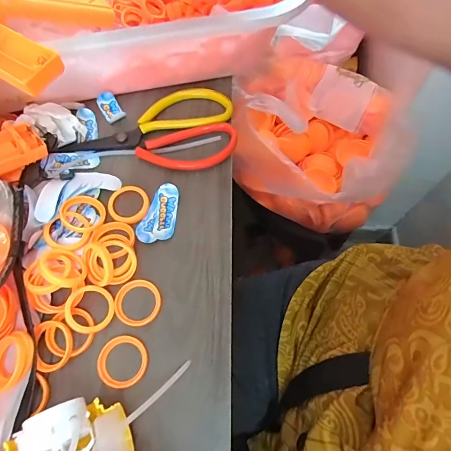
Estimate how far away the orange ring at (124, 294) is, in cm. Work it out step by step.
Endpoints: (137, 279), (137, 327)
Actual span ≈ 3.7 cm
Span in pixels = 327 - 279 = 48 px
Focal length ≈ 350 px
Depth = focal length · actual span / span in pixels = 350 · 3.7 / 48 = 27.0 cm
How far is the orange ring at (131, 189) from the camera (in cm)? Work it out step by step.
Endpoints: (107, 205), (149, 205)
Actual span ≈ 3.7 cm
Span in pixels = 149 - 107 = 42 px
Depth = focal length · actual span / span in pixels = 350 · 3.7 / 42 = 30.8 cm
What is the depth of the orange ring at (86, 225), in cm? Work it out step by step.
Endpoints: (58, 215), (106, 215)
Actual span ≈ 3.9 cm
Span in pixels = 106 - 58 = 48 px
Depth = focal length · actual span / span in pixels = 350 · 3.9 / 48 = 28.4 cm
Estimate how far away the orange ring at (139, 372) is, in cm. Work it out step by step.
Endpoints: (122, 335), (122, 389)
Actual span ≈ 3.9 cm
Span in pixels = 389 - 335 = 54 px
Depth = focal length · actual span / span in pixels = 350 · 3.9 / 54 = 25.3 cm
